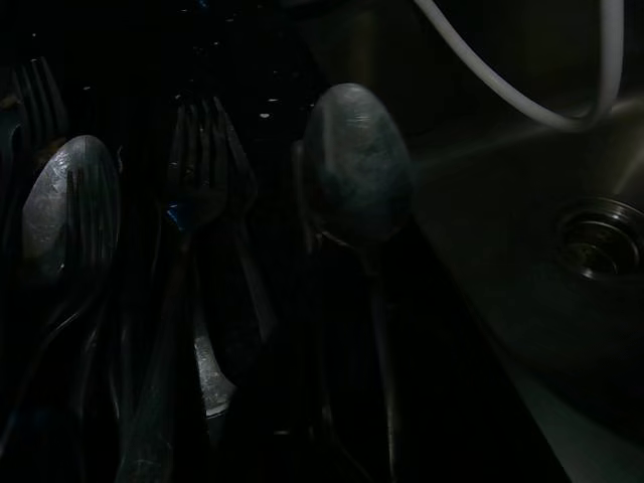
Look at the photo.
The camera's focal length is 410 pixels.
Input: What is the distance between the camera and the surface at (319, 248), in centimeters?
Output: approximately 12.8 centimeters
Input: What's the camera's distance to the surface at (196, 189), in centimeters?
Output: approximately 17.0 centimeters
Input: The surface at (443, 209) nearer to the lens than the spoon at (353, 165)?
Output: no
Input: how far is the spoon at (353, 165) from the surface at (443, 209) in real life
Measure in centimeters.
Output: approximately 32.3 centimeters
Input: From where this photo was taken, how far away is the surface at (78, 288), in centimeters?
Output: approximately 14.3 centimeters
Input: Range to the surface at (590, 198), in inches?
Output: approximately 16.6 inches
